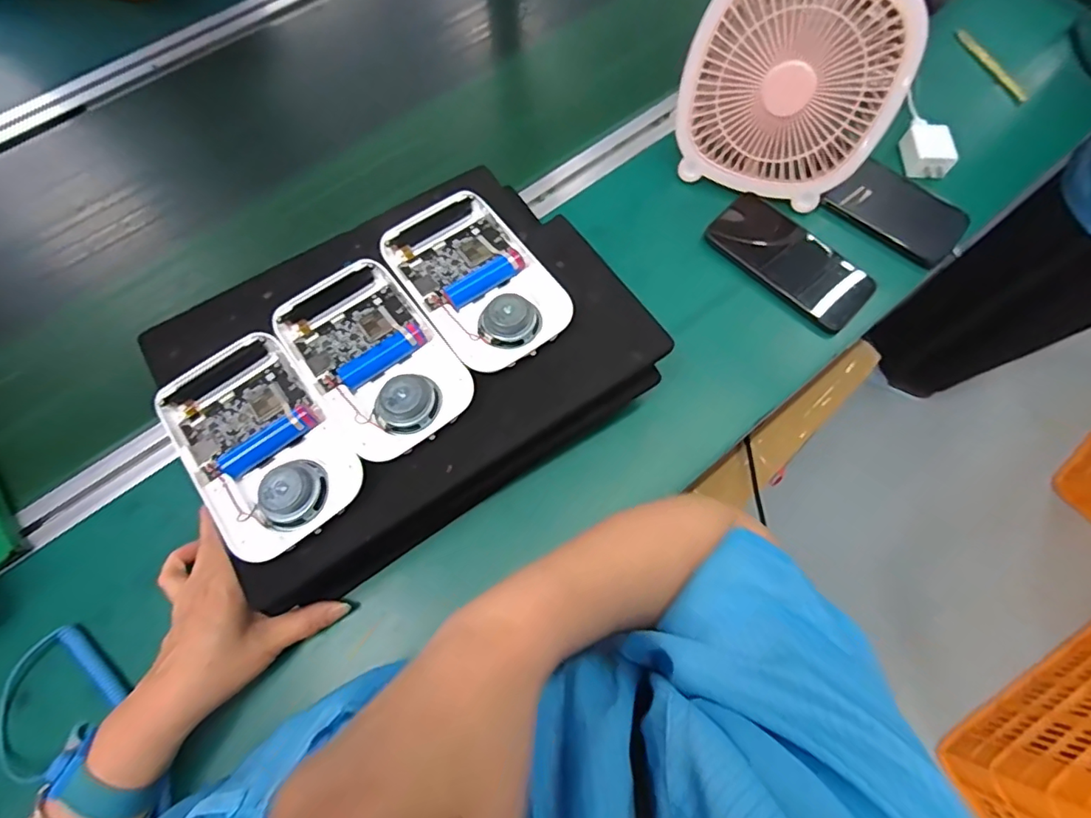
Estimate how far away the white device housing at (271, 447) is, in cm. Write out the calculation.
Opposite edges: (207, 358), (312, 534)
Actual size ≈ 14.2 cm
Size in pixels = √((312 - 207)² + (534 - 358)²) = 205 px
Focal length ≈ 520 px
Distance from the camera = focal length × actual size / size in pixels = 520 × 14.2 / 205 = 36.0 cm
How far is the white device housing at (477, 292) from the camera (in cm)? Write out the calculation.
Opposite edges: (423, 210), (535, 353)
Actual size ≈ 14.1 cm
Size in pixels = √((535 - 423)² + (353 - 210)²) = 182 px
Distance from the camera = focal length × actual size / size in pixels = 520 × 14.1 / 182 = 40.3 cm
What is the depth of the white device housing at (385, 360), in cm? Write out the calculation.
Opposite edges: (318, 282), (431, 438)
Actual size ≈ 14.0 cm
Size in pixels = √((431 - 318)² + (438 - 282)²) = 193 px
Distance from the camera = focal length × actual size / size in pixels = 520 × 14.0 / 193 = 37.7 cm
